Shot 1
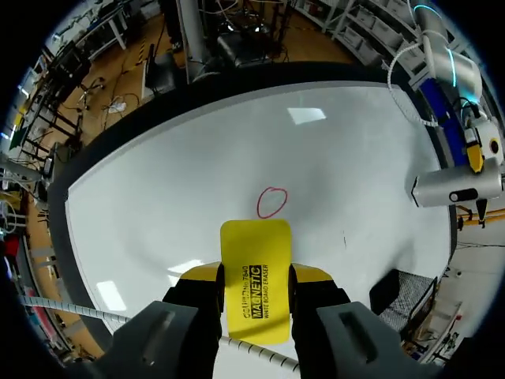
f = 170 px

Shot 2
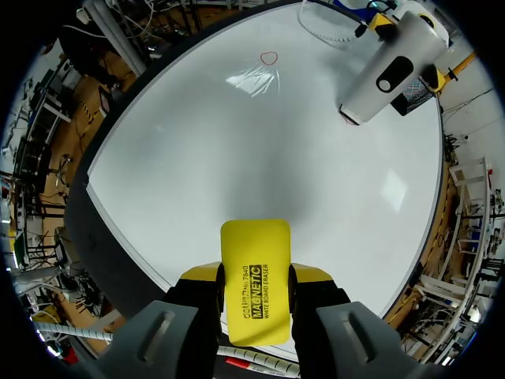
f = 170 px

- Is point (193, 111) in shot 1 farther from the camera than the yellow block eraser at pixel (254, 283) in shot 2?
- yes
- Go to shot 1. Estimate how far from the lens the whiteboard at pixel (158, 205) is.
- 18.1 cm
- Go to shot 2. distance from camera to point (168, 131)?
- 19.6 cm
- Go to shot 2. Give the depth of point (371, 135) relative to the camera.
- 19.9 cm
